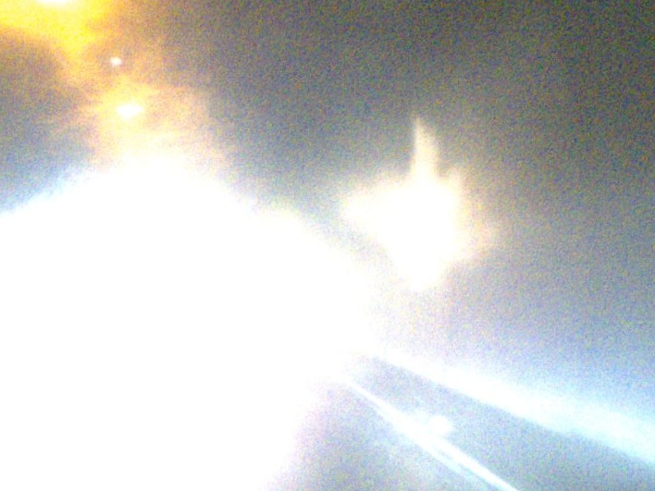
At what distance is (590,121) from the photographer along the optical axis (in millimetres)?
15265

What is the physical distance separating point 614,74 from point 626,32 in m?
0.76

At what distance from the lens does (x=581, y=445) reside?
48.2 feet

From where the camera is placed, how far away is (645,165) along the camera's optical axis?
1352 cm

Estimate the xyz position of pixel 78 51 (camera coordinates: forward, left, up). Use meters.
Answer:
(21.80, 3.64, 2.70)

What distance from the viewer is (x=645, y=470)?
12913 millimetres

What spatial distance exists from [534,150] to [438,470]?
17.7ft

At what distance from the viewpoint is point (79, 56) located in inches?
863

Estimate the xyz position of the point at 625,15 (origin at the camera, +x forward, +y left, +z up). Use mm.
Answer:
(13535, -2661, 1957)

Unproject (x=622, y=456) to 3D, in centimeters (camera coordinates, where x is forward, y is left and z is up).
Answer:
(1355, -267, -182)

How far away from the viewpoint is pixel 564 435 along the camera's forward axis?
629 inches

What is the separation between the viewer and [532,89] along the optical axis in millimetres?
17457

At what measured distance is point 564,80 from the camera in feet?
53.3

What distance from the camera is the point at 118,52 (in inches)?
853
